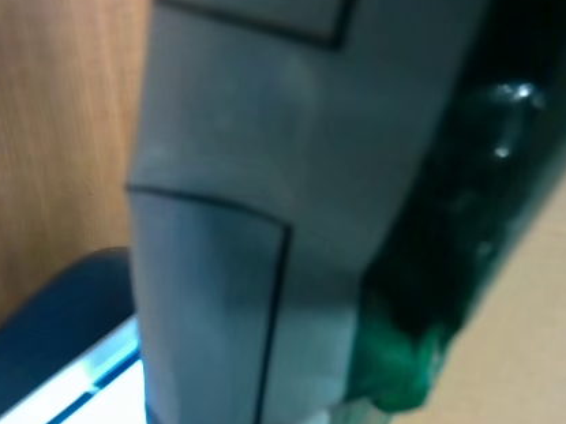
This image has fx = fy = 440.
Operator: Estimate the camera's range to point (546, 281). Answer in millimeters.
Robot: 219 mm.
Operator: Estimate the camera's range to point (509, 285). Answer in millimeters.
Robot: 230 mm.
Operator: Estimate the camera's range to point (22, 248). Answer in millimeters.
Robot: 185 mm.
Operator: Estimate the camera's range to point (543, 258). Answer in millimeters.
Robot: 217 mm.
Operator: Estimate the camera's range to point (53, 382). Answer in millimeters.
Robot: 128 mm.
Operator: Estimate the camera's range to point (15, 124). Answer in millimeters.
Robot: 176 mm.
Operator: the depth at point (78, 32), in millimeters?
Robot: 193 mm.
